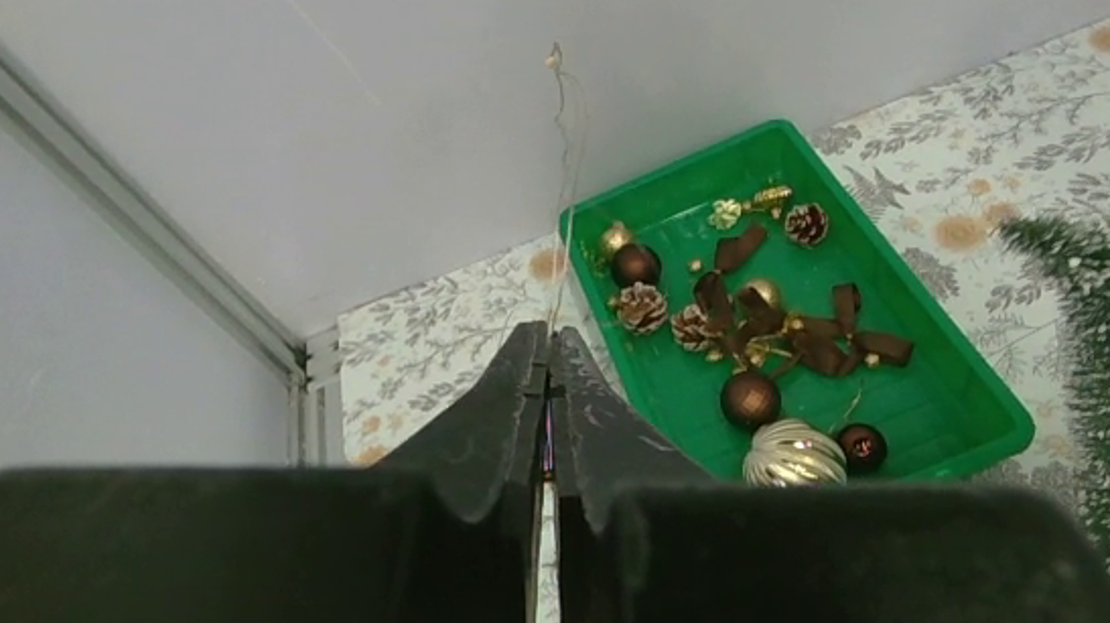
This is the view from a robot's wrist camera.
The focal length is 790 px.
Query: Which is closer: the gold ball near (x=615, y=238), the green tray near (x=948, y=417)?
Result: the green tray
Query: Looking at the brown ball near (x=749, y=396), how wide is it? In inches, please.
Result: roughly 1.8 in
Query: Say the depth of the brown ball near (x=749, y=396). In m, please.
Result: roughly 0.617 m
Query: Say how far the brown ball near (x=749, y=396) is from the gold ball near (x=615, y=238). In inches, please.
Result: roughly 8.5 in
